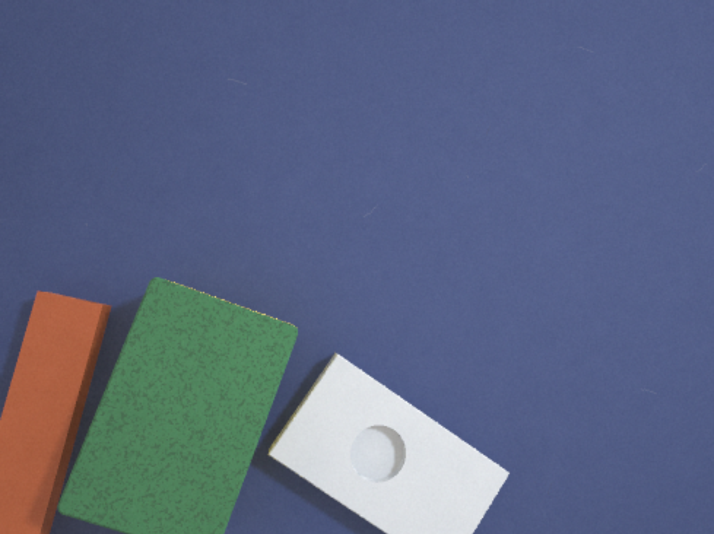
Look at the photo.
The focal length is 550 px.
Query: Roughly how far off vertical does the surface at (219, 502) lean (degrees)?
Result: 90°
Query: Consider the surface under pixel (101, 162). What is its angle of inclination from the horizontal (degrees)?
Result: 0°
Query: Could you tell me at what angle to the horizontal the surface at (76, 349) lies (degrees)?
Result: 0°
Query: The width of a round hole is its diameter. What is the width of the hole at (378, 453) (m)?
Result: 0.023 m
